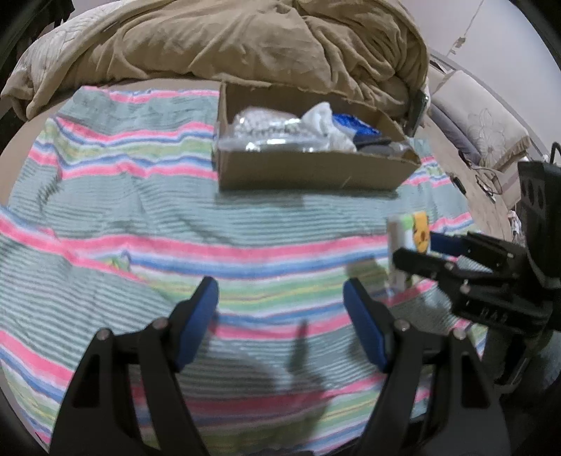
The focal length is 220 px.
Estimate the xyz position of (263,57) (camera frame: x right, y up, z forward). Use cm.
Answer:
(-3.5, 37.4, 36.6)

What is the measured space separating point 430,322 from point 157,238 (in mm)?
326

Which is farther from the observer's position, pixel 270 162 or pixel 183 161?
pixel 183 161

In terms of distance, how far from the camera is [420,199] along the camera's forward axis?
301 mm

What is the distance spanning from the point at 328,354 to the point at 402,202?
0.775 feet

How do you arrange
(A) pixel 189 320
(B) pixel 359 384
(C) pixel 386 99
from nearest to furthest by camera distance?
(A) pixel 189 320 → (B) pixel 359 384 → (C) pixel 386 99

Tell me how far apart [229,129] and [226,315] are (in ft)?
0.488

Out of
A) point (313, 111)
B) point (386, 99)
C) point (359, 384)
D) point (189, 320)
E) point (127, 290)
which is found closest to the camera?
point (189, 320)

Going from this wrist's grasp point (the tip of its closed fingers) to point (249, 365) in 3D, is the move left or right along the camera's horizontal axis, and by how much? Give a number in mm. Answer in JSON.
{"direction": "left", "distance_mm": 22}

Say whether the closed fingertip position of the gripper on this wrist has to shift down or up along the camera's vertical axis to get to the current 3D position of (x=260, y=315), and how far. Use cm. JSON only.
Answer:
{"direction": "down", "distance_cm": 4.1}

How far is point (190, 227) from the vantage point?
0.181 meters

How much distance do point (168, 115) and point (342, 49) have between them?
17.56 inches

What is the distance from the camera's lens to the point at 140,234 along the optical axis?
162 mm

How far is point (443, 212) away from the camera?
33.1 cm

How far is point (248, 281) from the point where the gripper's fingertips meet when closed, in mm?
65

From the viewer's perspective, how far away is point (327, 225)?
22.1cm

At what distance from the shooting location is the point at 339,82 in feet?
1.414

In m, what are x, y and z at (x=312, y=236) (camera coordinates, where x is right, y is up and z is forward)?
(0.033, -0.009, 0.216)

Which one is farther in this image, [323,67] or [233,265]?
[323,67]

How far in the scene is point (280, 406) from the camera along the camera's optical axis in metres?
0.124

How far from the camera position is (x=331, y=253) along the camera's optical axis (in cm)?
22.0

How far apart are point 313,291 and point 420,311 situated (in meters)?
0.162

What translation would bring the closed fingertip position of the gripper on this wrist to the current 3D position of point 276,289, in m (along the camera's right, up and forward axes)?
(-0.003, -0.022, 0.060)

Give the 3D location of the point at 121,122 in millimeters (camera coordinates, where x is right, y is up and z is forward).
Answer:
(-237, 157, 230)

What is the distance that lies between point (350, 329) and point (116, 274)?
0.218 metres

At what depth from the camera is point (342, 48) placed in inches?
15.03

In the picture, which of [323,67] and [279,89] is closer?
[279,89]
